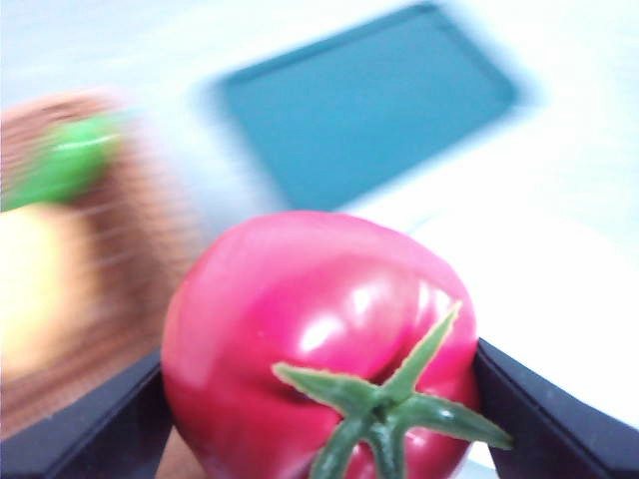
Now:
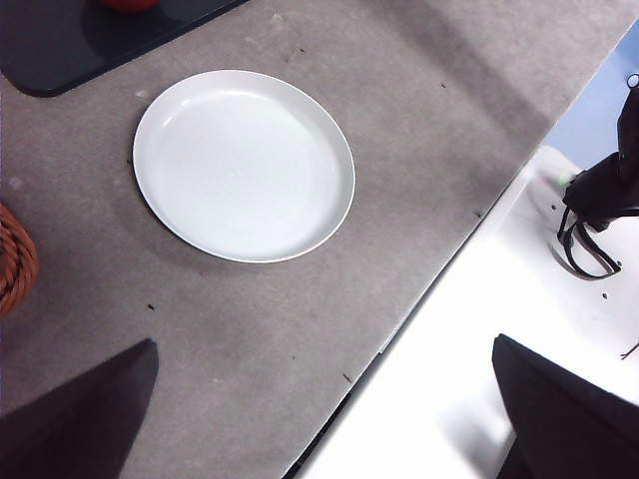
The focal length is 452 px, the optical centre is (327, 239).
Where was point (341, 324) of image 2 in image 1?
out of view
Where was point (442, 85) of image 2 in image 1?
out of view
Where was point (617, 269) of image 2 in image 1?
out of view
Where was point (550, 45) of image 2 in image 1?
out of view
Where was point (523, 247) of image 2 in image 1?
out of view
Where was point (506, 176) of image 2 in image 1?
out of view
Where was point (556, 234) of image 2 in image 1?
out of view
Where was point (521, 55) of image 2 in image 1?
out of view
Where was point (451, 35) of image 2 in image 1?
out of view
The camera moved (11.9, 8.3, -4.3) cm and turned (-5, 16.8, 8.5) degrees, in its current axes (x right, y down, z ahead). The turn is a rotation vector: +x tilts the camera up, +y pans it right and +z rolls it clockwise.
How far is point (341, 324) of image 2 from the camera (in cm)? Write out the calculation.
In image 1: out of view, so can't triangulate
Depth by eye: about 37.6 cm
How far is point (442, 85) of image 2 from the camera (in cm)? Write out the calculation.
In image 1: out of view, so can't triangulate
Depth by eye: about 52.5 cm
